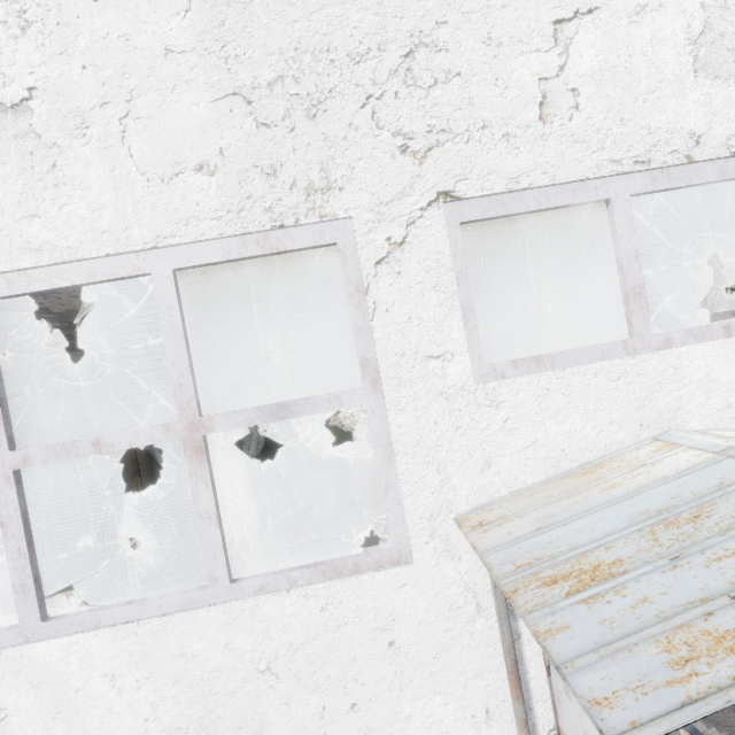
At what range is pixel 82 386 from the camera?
65.7 ft

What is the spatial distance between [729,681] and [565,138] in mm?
3055

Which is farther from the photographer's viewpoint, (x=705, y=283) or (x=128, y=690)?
(x=705, y=283)

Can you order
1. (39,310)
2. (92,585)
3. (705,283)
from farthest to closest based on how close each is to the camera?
(39,310) → (92,585) → (705,283)

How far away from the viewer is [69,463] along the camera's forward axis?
8.77m

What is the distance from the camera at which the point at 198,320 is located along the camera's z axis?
567 inches

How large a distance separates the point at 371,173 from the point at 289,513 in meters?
10.6

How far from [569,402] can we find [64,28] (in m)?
4.35

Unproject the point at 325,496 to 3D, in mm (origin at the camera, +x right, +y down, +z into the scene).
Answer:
(-1114, 3433, 9766)

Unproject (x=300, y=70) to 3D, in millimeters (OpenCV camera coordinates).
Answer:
(-470, -2076, 2570)

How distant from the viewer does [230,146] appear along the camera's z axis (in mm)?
2545

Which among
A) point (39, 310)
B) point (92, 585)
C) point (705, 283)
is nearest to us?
point (705, 283)

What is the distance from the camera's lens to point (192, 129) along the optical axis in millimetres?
2531

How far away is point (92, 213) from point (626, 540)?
3708 mm

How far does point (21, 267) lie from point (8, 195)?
485 millimetres

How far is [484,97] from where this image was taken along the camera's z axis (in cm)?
263

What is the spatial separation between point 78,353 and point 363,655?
19618mm

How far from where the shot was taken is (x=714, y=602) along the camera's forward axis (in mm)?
1311

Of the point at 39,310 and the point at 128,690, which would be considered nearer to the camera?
the point at 128,690

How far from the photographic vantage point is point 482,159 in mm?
2635

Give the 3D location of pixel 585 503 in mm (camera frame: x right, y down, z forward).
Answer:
(1286, 804, 2172)

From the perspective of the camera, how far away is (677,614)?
4.32 ft

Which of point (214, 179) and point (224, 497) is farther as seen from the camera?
point (224, 497)
